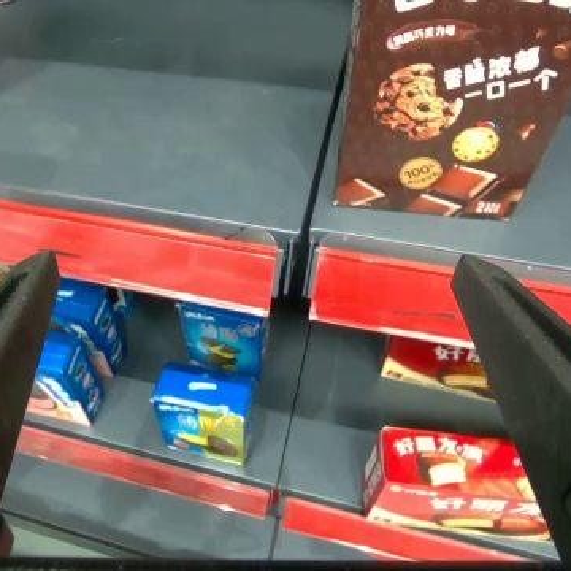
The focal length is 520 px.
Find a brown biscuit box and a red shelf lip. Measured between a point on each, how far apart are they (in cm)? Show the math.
Brown biscuit box: at (467, 65), depth ≈ 21.6 cm
Red shelf lip: at (191, 267), depth ≈ 29.4 cm
Gap in the image plane ≈ 14.6 cm
Depth gap = 29.4 − 21.6 = 7.8 cm
Total distance = √(gap in the image plane² + depth gap²) = √(14.6² + 7.8²) = 16.6 cm
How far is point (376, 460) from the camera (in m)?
0.542
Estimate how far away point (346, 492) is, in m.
0.594
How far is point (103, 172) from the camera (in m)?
0.315
